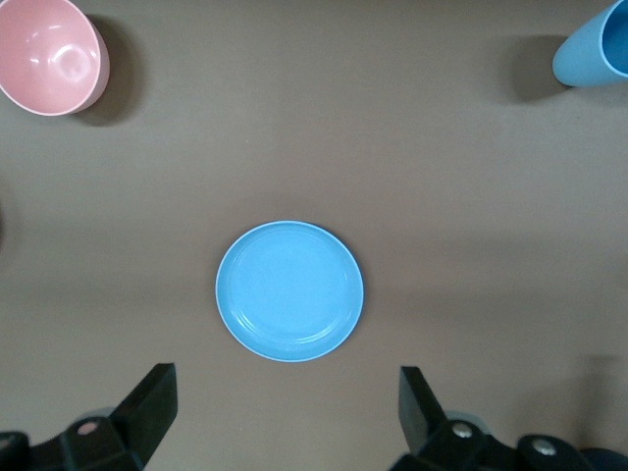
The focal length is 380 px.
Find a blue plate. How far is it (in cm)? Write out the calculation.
Location: (288, 282)
Endpoints: (237, 239), (341, 343)
Span in the image = sqrt((341 - 237)^2 + (343 - 239)^2) = 147 px
Actual span: about 19.9 cm
Depth = focal length * actual span / span in the image = 380 * 19.9 / 147 = 51.4 cm
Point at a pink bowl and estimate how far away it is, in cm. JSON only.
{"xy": [53, 51], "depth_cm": 47.3}
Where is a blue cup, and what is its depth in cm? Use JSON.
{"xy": [592, 59], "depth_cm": 39.0}
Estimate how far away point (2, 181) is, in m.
0.52
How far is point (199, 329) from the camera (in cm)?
55.1
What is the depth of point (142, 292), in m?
0.55
